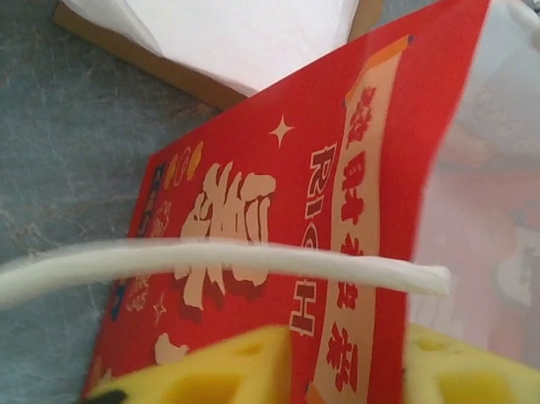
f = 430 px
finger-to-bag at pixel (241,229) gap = 0.076 meters
